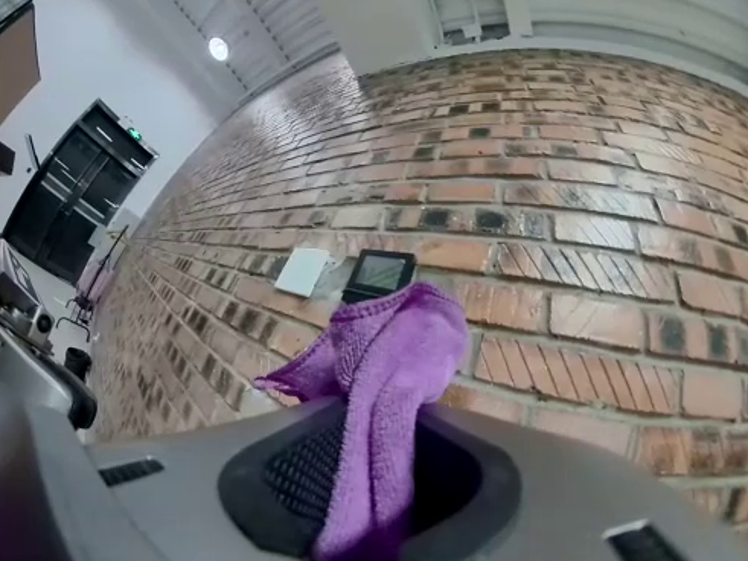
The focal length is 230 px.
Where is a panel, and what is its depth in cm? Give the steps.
Pixel: (381, 273)
Edges: (349, 277), (412, 277)
Apparent size = 412 - 349 = 63 px
True size ≈ 9.2 cm
Distance from the camera = focal length · true size / apparent size = 230 · 9.2 / 63 = 33.6 cm
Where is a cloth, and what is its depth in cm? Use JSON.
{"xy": [381, 371], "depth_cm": 9.1}
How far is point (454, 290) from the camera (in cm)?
27.3
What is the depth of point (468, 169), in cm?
35.4
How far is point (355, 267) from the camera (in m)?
0.340
